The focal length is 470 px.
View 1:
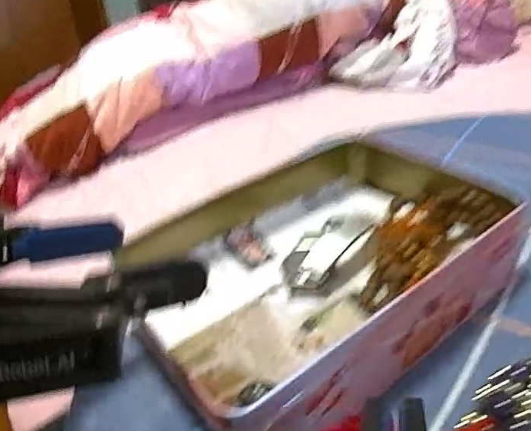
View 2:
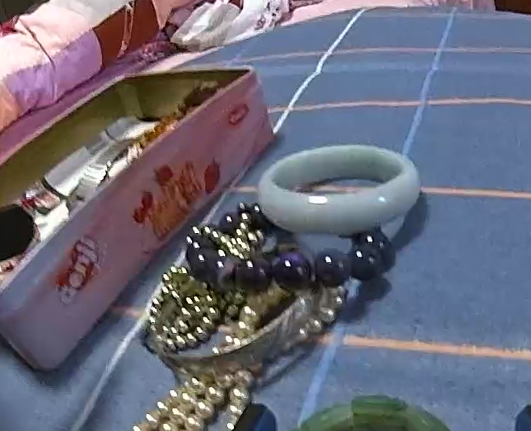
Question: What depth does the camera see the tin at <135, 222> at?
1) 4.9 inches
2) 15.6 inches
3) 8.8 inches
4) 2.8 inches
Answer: 3) 8.8 inches

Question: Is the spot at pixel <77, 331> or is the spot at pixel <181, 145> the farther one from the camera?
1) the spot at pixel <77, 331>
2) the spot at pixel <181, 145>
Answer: 2) the spot at pixel <181, 145>

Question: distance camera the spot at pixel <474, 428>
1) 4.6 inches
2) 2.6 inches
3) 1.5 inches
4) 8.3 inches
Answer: 1) 4.6 inches

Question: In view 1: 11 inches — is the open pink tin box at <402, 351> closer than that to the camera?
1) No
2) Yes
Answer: 2) Yes

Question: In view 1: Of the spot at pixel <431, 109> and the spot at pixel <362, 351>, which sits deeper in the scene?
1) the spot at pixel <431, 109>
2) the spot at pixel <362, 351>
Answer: 1) the spot at pixel <431, 109>

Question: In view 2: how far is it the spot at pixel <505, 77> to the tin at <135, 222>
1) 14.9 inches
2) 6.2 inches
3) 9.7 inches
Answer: 3) 9.7 inches

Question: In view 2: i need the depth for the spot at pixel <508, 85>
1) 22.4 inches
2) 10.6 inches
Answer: 2) 10.6 inches

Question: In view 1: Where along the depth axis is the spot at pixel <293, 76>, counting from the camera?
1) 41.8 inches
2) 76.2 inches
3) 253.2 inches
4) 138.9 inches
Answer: 1) 41.8 inches

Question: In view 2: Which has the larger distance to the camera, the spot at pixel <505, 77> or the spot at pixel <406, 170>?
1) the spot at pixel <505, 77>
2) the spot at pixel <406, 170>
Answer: 1) the spot at pixel <505, 77>

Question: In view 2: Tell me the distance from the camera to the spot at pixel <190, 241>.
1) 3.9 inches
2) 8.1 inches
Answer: 2) 8.1 inches

